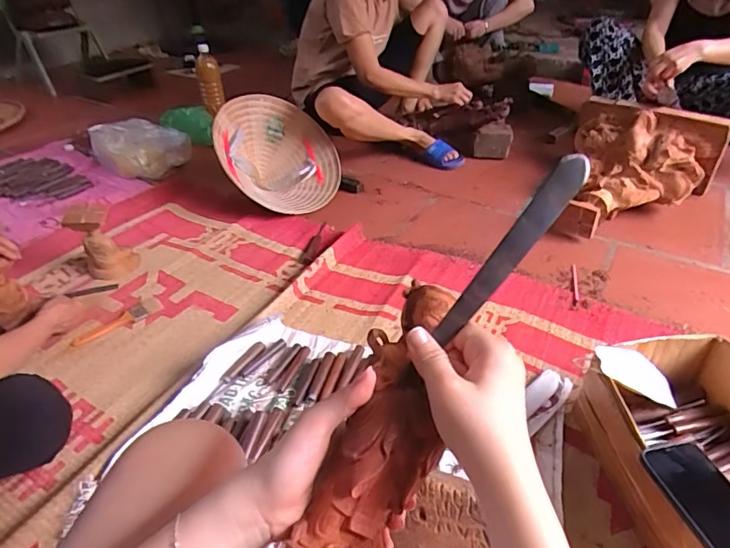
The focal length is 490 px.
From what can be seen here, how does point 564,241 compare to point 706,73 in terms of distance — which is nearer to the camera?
point 564,241

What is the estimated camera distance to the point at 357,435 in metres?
0.32

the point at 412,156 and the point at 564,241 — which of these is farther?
the point at 412,156

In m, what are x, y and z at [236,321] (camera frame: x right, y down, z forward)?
(-0.272, 0.100, 1.028)

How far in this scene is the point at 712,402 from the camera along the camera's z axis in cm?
78.9

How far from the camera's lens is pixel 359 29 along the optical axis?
4.875 ft

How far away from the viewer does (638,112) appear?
4.884 feet

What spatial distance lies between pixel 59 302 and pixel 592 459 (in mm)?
998

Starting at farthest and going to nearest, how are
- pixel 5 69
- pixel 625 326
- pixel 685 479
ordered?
pixel 5 69 > pixel 625 326 > pixel 685 479

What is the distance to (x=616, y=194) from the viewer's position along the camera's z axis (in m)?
1.33

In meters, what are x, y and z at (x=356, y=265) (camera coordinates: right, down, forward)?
(-0.021, -0.021, 1.218)

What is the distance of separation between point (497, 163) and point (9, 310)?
4.678ft

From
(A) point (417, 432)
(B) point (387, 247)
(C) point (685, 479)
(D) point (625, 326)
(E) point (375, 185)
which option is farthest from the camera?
(E) point (375, 185)

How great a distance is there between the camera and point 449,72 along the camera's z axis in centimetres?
238.8

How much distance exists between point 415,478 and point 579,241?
1110 millimetres

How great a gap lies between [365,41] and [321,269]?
80.9 cm

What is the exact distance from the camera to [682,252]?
4.167 feet

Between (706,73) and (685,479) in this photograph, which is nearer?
(685,479)

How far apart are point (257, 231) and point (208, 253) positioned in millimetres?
152

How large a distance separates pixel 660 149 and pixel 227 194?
1.29 m

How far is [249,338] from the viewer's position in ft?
3.13

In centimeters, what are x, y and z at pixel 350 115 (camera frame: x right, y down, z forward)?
(-4.2, -44.6, 136.2)

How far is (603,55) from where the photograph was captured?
5.499ft
